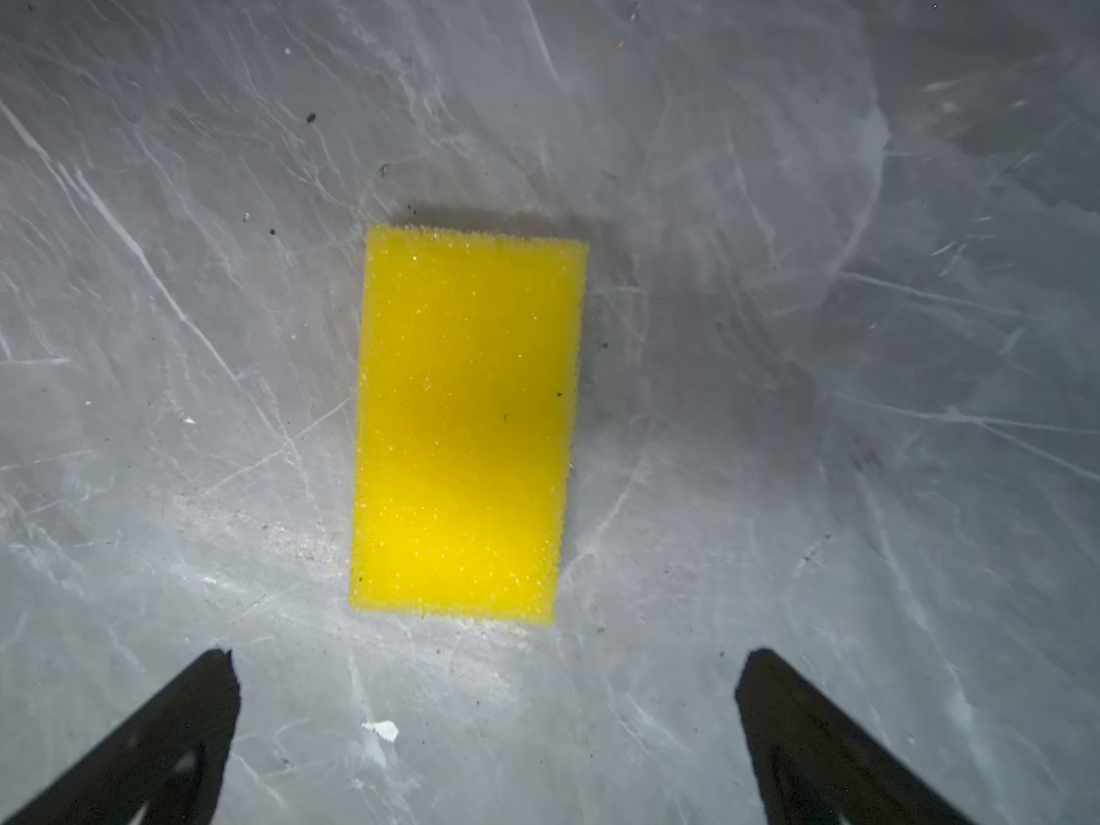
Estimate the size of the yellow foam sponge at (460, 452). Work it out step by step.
True span ~ 11.6 cm
Edge pixels: (448, 613), (478, 234)
Span in pixels = sqrt((478 - 448)**2 + (613 - 234)**2) = 380 px
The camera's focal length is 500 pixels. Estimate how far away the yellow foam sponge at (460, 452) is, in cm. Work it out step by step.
Distance = focal length * true span / span in pixels = 500 * 11.6 / 380 = 15.3 cm
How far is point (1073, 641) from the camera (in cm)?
18.6
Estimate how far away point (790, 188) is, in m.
0.172
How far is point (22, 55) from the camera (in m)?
0.168
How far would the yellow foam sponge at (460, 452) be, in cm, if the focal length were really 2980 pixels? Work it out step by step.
Distance = focal length * true span / span in pixels = 2980 * 11.6 / 380 = 91.0 cm
